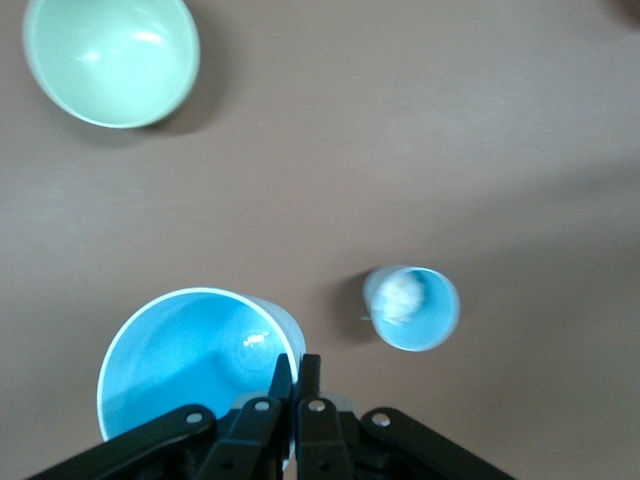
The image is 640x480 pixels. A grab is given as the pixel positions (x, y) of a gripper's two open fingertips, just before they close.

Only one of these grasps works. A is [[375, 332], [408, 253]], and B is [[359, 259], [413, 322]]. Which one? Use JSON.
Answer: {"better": "A", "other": "finger_hits_object"}

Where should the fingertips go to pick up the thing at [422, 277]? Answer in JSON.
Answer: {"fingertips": [[371, 329], [424, 261]]}

